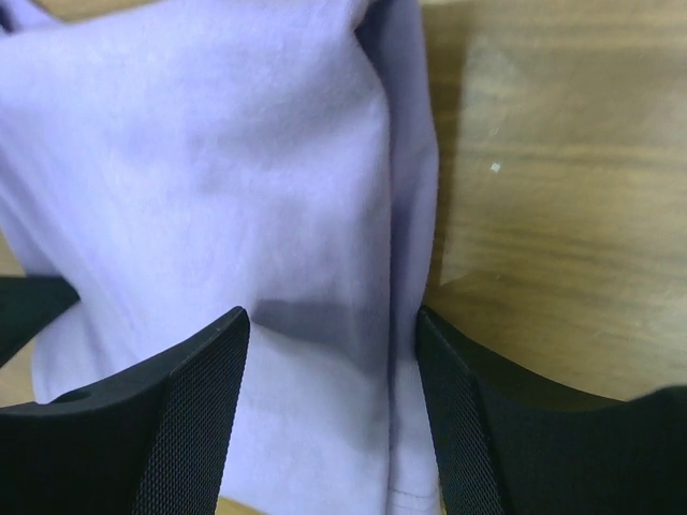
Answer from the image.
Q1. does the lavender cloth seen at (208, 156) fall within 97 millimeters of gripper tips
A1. Yes.

